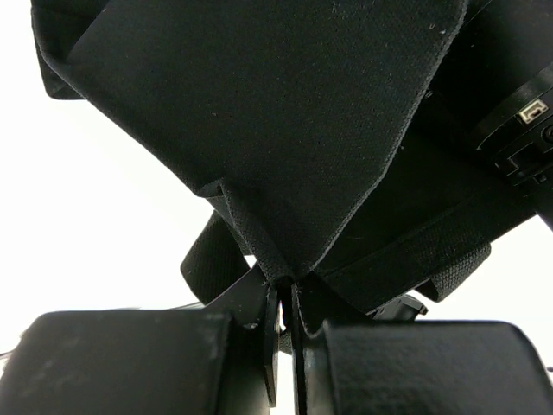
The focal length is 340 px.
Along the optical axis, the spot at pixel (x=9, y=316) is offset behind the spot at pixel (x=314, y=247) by 14.9 cm.
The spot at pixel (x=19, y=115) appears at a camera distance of 23.1 cm.
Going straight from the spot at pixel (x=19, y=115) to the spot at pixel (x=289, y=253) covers 23.1 cm.
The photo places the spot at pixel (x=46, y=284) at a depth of 27.6 cm.
